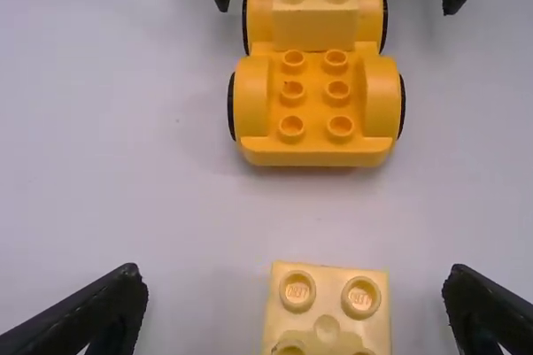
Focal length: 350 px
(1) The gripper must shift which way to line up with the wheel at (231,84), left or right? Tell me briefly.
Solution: Easy: left.
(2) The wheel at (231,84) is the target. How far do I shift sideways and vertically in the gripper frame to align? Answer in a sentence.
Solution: It's 0.021 metres to the left and 0.043 metres up.
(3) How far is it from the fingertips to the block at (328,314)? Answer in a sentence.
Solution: The gap is 0.013 metres.
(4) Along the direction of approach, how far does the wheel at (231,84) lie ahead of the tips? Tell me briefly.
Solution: Close to 0.049 metres.
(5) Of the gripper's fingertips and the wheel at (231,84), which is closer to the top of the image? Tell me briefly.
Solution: The wheel at (231,84) is closer to the top edge than the gripper's fingertips.
